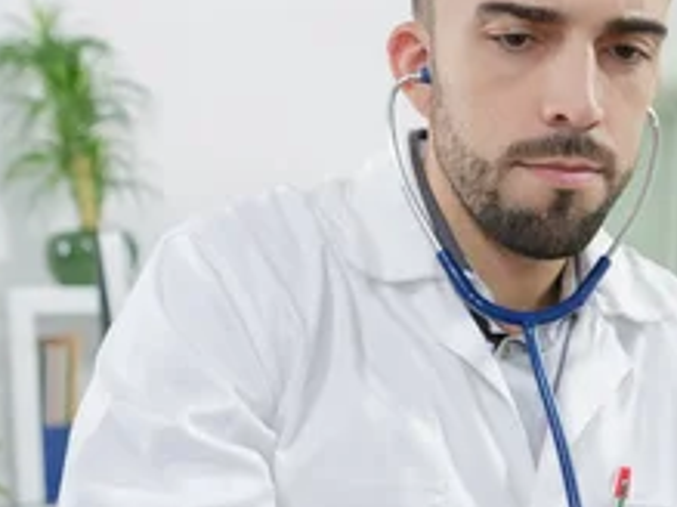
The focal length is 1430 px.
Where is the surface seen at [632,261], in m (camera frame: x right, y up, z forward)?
(0.30, -0.01, 1.43)

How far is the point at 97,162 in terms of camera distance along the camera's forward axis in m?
3.29

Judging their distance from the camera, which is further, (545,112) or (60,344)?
(60,344)

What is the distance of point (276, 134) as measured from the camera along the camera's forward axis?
3.77 metres

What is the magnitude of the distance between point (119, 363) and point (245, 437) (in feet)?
0.35

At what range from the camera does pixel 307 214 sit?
1.26m

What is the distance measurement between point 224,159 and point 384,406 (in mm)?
2558

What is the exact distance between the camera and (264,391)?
1121 mm

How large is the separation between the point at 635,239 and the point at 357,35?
994 millimetres

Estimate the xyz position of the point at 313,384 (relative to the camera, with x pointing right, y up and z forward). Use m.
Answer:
(-0.02, -0.11, 1.17)

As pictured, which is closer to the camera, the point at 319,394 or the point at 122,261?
the point at 319,394

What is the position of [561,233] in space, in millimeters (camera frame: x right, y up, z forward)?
(194, 18, 1239)

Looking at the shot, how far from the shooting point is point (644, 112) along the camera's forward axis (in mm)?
1333

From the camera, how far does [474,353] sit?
1.21 m

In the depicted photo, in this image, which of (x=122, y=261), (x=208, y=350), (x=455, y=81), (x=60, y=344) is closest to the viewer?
(x=208, y=350)

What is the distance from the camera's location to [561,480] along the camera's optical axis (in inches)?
46.4

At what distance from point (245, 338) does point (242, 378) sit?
0.04 metres

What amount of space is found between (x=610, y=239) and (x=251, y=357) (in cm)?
47

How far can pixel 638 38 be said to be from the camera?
1.31 metres

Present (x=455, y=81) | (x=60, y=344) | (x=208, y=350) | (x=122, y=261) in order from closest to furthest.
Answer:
1. (x=208, y=350)
2. (x=455, y=81)
3. (x=122, y=261)
4. (x=60, y=344)

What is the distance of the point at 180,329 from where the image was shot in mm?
1090

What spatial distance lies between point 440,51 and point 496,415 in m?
0.36
